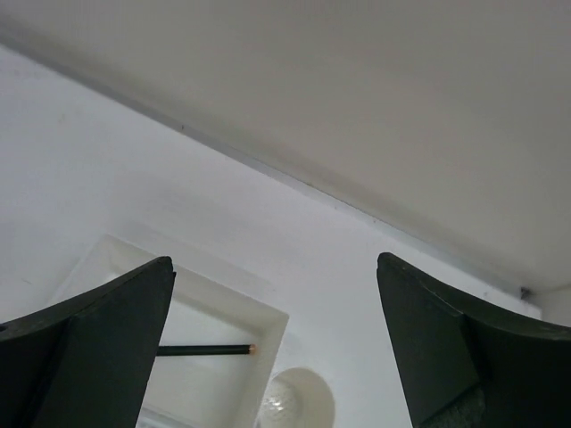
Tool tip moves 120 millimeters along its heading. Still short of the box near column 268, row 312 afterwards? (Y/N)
N
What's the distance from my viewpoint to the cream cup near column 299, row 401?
approx. 404 millimeters
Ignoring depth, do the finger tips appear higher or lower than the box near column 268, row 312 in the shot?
higher
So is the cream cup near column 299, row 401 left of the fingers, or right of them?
right
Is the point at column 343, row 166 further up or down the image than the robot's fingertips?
up
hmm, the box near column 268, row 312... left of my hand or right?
left
